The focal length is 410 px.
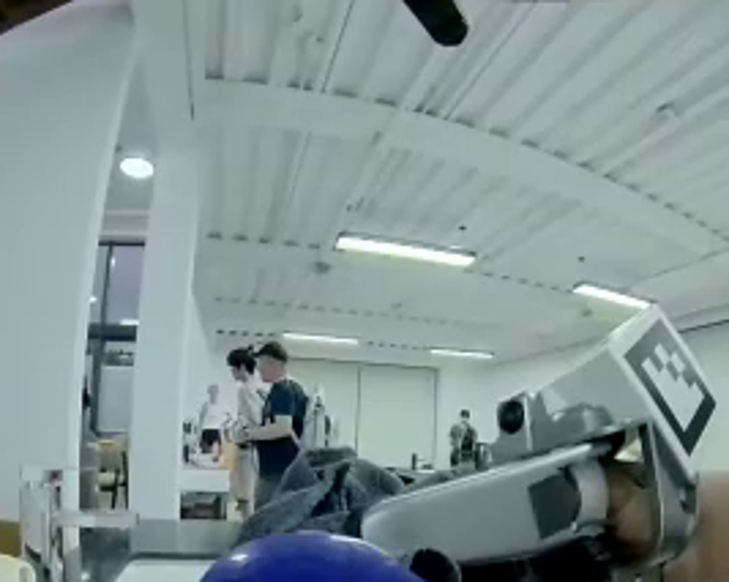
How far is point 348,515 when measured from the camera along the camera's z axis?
0.131 metres

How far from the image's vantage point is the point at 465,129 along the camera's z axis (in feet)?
8.542

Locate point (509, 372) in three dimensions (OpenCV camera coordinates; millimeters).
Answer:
(1915, 998, 5332)

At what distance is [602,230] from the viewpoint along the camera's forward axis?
3658 millimetres

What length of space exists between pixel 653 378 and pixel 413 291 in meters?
4.450

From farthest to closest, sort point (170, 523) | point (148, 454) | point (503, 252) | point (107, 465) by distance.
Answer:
point (503, 252) → point (107, 465) → point (148, 454) → point (170, 523)

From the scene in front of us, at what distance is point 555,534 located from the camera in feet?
0.424

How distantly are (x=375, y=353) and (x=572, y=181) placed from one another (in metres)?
2.877

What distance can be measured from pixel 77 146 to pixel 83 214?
280 millimetres

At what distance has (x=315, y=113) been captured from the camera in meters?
2.341

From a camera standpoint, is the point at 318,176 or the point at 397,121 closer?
the point at 397,121

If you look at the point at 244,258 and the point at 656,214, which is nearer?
the point at 656,214

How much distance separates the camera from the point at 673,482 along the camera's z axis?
0.141m

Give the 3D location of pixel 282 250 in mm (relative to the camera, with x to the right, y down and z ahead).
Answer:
(-792, -421, 4124)

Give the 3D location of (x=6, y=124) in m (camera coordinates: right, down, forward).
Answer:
(-1.214, -0.699, 1.191)

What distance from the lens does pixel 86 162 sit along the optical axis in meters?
1.255

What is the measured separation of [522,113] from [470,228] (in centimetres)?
141.2

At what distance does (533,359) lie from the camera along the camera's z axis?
17.657ft

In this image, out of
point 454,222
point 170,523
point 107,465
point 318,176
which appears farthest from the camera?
point 454,222

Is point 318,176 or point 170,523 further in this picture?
point 318,176

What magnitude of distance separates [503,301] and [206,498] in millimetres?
3831

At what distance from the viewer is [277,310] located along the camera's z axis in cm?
455.9

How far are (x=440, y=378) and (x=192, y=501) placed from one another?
11.857 feet
